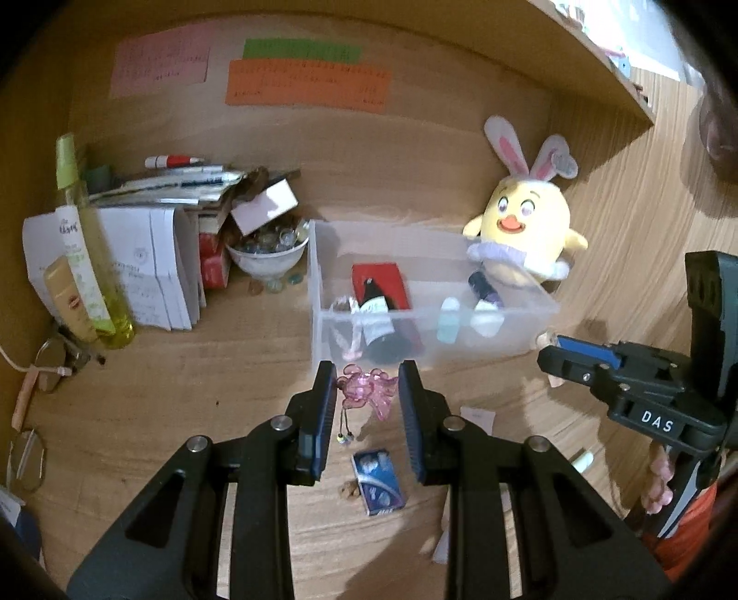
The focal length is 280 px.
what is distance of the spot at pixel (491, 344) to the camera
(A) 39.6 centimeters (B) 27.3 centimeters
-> (B)
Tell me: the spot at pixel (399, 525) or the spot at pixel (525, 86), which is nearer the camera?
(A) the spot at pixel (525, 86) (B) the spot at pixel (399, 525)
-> (B)
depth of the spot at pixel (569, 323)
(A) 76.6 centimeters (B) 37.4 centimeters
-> (B)
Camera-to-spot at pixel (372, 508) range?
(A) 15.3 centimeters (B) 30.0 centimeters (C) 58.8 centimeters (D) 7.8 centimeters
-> (A)
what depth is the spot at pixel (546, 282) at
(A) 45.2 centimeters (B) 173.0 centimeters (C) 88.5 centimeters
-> (A)
